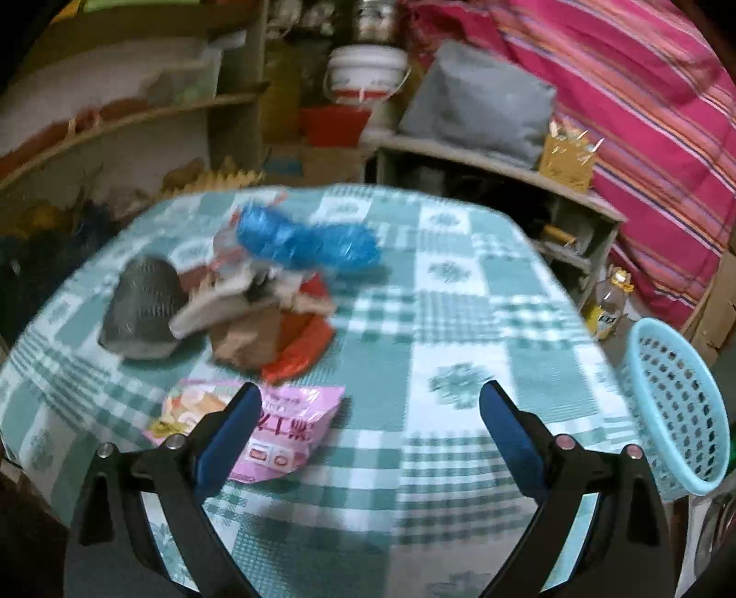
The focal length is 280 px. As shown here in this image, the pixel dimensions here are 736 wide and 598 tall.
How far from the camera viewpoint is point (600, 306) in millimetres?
820

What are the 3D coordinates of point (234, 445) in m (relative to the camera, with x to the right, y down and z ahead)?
(-0.046, 0.049, 0.080)

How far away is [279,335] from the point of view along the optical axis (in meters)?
0.186

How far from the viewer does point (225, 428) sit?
0.076m

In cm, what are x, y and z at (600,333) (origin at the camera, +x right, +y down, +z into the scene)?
(92.2, 12.5, 84.9)

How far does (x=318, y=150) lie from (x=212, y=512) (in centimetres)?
80.2

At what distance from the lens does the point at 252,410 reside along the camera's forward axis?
9.8 centimetres

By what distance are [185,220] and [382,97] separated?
783 mm

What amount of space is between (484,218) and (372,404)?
0.384 metres

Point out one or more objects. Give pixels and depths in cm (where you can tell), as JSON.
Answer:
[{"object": "pink wrapper", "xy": [295, 423], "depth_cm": 14.2}, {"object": "blue basket", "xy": [676, 405]}, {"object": "counter", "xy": [460, 321], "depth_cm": 24.3}]

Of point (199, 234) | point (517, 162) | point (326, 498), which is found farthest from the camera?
point (517, 162)

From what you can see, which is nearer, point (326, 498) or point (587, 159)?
point (326, 498)

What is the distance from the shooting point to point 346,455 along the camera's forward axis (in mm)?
146

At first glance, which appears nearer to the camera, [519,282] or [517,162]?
[519,282]

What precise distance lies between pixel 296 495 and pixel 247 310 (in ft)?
0.356

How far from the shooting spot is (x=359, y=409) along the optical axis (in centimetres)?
17.2

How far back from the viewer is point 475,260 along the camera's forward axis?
33.1cm

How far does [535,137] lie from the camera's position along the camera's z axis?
601 millimetres
